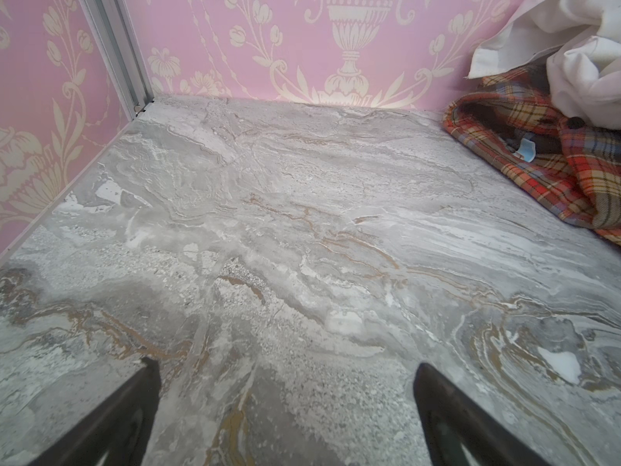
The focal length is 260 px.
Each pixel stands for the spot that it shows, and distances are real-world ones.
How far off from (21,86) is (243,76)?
256 mm

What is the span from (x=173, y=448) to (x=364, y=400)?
10.0cm

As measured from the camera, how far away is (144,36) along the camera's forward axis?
1.140ft

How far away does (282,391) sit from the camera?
0.14m

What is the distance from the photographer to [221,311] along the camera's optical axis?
0.17 metres

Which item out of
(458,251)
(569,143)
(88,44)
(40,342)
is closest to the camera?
(40,342)

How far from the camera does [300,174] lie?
26.8 centimetres

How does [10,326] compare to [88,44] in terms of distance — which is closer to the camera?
[10,326]

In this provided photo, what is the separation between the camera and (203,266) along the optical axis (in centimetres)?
18.8

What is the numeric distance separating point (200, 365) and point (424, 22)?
16.86 inches

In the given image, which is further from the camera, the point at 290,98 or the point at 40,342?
the point at 290,98

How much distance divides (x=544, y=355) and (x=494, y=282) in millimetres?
48

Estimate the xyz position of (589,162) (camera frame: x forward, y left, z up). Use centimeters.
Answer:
(25.9, -24.9, 6.0)

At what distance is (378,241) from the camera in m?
0.22

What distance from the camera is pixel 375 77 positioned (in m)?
0.39

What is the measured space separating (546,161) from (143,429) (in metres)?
0.39

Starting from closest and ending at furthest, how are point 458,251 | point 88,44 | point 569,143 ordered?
point 458,251 < point 569,143 < point 88,44

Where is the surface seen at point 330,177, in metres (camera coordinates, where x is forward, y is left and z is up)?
(0.269, -0.019, 0.053)

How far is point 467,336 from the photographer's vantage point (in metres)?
0.18

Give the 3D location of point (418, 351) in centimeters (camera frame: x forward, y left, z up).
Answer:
(16.7, -6.5, -6.7)

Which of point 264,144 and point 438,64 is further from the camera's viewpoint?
point 438,64

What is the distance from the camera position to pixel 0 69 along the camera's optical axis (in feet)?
0.70

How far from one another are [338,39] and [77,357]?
414mm
